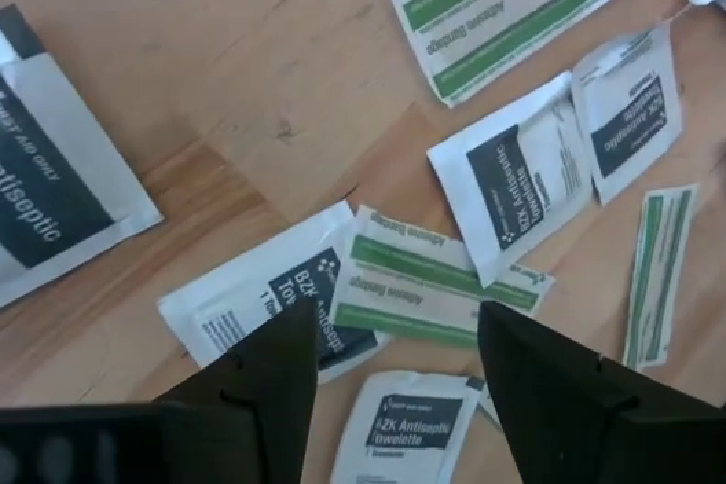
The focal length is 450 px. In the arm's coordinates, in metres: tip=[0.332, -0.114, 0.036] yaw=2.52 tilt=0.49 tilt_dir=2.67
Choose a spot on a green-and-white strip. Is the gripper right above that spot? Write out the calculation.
Green-and-white strip: at (409, 283)
Spot straight below the gripper: (357, 284)
Gap right in the picture ~ 0.018 m
Gap up in the picture ~ -0.002 m
Picture right, in the arm's axes = (cos(yaw), sin(yaw)) = (cos(2.52), sin(2.52)) = (-0.813, 0.582)
Picture up, in the arm's axes = (-sin(yaw), cos(yaw)) = (-0.582, -0.813)
Move = gap right * picture right + gap up * picture up = 0.018 * (-0.813, 0.582) + (-0.002) * (-0.582, -0.813) = (-0.013, 0.012) m
Target = tip + move = (0.332, -0.114) + (-0.013, 0.012) = (0.319, -0.102) m
Distance to move = sqrt((-0.013)**2 + 0.012**2) = 0.018 m
Lined up (within 0.02 m)? 0.018 < 0.02, so yes
